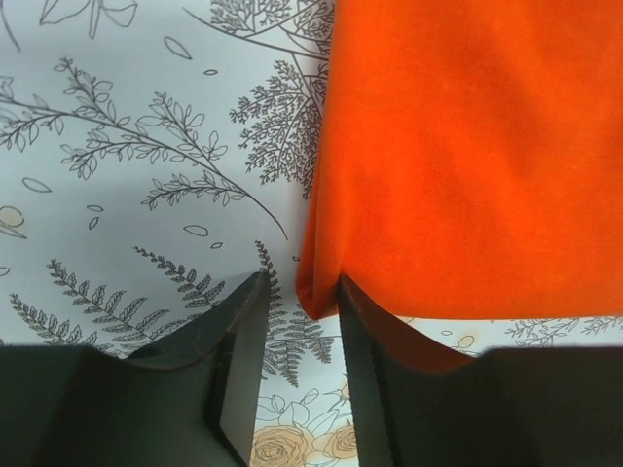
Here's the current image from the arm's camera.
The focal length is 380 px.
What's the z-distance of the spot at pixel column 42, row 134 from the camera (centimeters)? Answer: approximately 11.5 cm
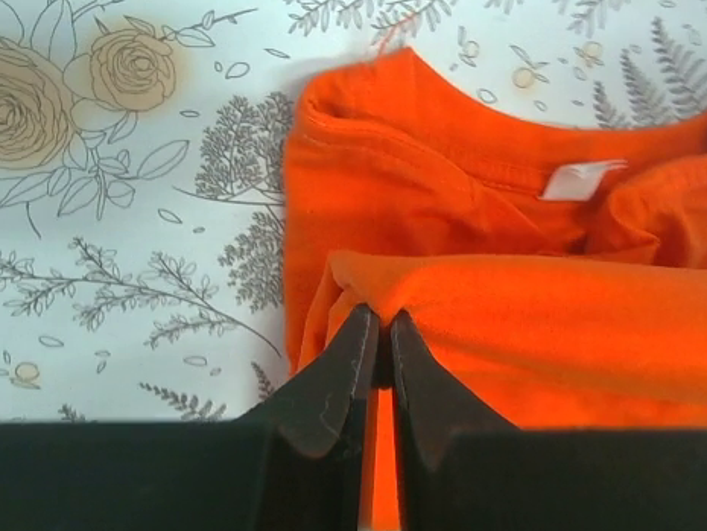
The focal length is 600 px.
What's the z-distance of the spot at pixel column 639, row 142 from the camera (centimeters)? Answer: approximately 25.6 cm
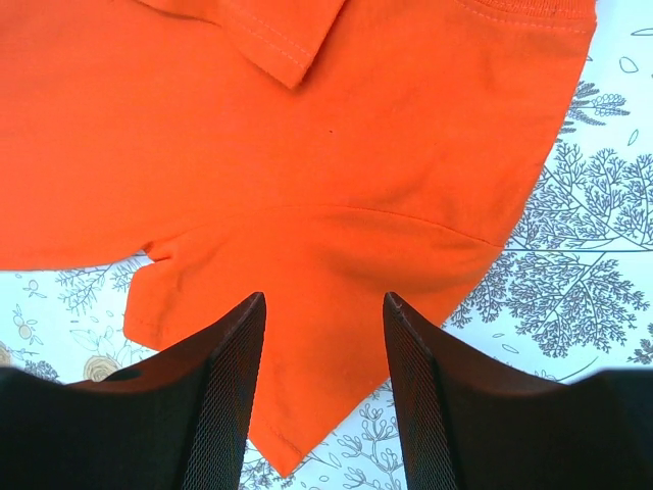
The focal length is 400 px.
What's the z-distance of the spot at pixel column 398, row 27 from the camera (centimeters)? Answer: approximately 19.4 cm
